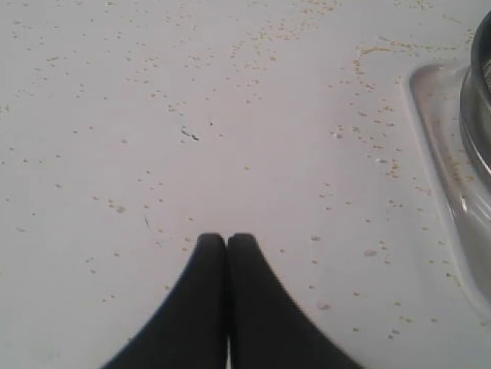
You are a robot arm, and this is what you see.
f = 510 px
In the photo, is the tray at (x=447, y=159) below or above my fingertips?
Above.

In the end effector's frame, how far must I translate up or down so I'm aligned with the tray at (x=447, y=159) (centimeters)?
4.6 centimetres down.

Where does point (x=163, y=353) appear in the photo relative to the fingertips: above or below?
Below.

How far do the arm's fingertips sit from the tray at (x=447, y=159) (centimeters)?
22.2 centimetres.

